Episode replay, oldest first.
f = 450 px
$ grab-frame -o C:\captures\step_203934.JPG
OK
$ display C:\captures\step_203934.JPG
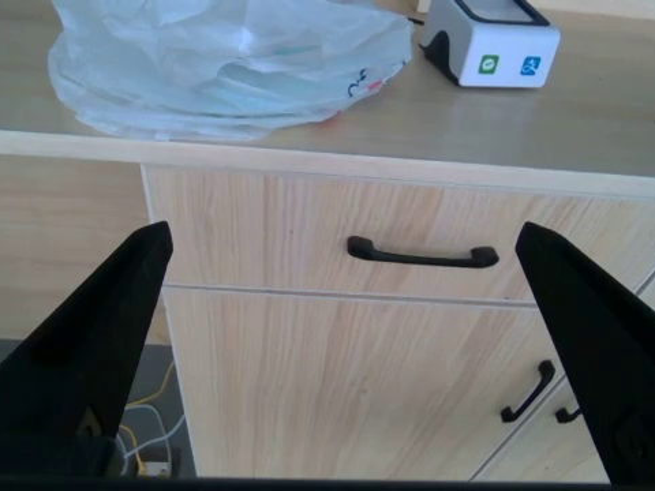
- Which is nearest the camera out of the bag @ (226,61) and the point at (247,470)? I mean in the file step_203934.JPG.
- the bag @ (226,61)
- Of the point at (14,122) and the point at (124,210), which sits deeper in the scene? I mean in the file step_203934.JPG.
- the point at (124,210)
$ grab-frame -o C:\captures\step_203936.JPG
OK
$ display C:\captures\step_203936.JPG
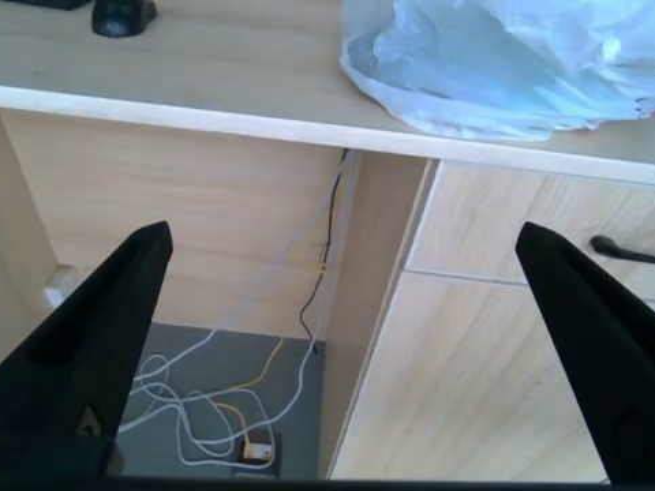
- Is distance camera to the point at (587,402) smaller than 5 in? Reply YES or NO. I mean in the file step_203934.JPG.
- YES
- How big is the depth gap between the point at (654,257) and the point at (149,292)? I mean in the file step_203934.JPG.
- approximately 12.9 in
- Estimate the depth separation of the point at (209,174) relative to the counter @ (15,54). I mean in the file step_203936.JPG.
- approximately 23.2 in
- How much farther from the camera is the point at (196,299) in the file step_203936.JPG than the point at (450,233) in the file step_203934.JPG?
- 36.1 in
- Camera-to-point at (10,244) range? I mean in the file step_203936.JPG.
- approximately 39.8 in
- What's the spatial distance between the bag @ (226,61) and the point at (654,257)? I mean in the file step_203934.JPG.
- approximately 17.2 in
